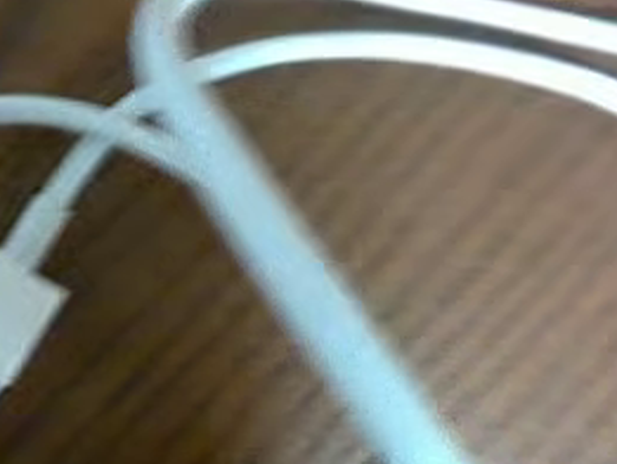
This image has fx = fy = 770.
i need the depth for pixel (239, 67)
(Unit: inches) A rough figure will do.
~4 inches.

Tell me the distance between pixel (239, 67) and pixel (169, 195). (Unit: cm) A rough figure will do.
~2 centimeters.

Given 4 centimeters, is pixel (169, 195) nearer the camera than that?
No.

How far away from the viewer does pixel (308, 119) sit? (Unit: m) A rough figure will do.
~0.10 meters.

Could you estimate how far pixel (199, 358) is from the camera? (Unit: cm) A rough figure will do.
~10 centimeters.

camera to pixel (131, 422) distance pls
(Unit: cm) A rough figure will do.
~9 centimeters.

